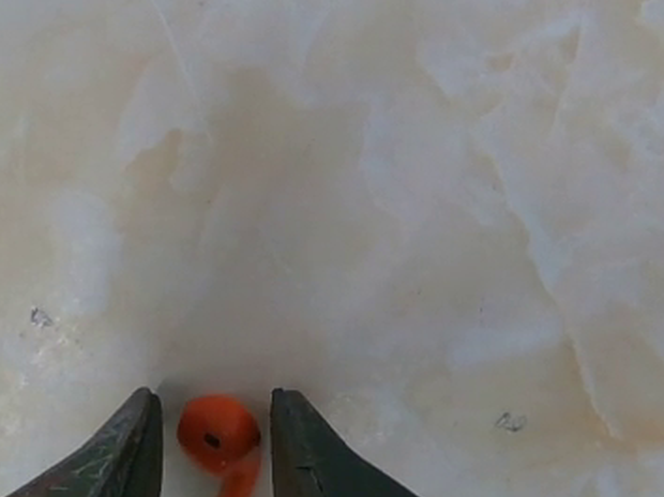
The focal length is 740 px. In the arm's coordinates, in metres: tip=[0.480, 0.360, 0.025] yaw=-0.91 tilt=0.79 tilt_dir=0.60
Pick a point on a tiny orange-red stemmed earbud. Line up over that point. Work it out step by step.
Tiny orange-red stemmed earbud: pixel (220, 447)
Going straight down, the gripper lands at: (221, 400)
Offset right in the image ≈ 0.000 m
Offset up in the image ≈ -0.009 m
Image right, in the arm's axes = (cos(yaw), sin(yaw)) = (cos(-0.91), sin(-0.91)) = (0.614, -0.790)
Image up, in the arm's axes = (-sin(yaw), cos(yaw)) = (0.790, 0.614)
Move = offset right × image right + offset up × image up = 0.000 × (0.614, -0.790) + (-0.009) × (0.790, 0.614) = (-0.007, -0.006) m
New position = tip + move = (0.480, 0.360) + (-0.007, -0.006) = (0.473, 0.354) m
Length of the move = √((-0.007)² + (-0.006)²) = 0.009 m
Lined up before moving (within 0.02 m)? 0.009 < 0.02, so yes
